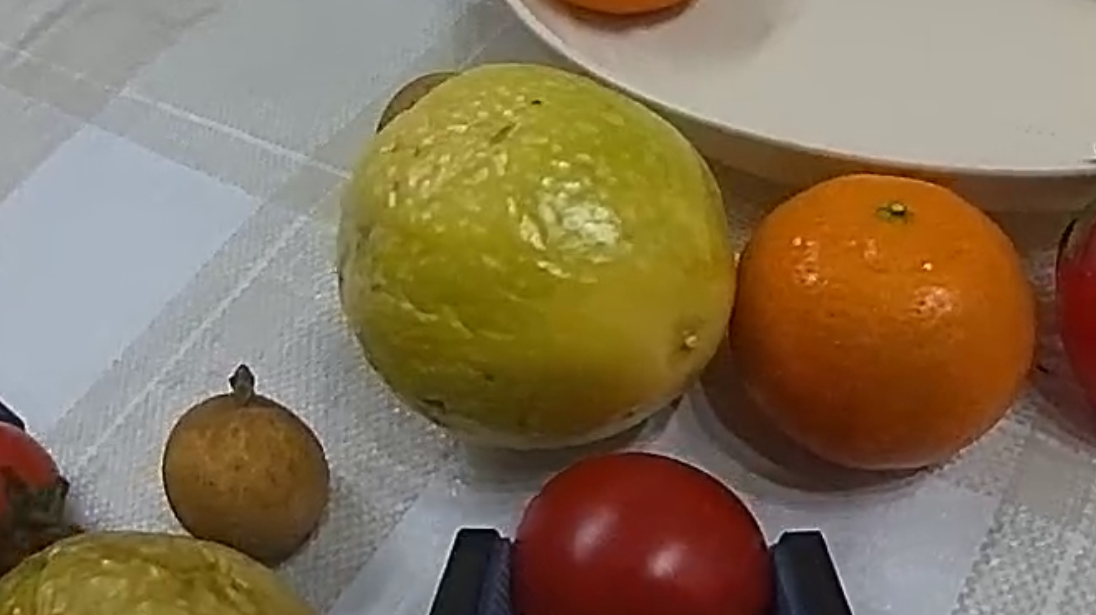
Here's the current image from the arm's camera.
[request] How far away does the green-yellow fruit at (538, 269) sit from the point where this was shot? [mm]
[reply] approximately 128 mm
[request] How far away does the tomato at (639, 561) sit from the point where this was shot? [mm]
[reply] approximately 111 mm
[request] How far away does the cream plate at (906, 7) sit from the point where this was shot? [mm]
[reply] approximately 230 mm
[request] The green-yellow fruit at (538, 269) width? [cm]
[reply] approximately 5.5 cm
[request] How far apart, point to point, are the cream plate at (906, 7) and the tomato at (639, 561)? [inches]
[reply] approximately 6.7 in
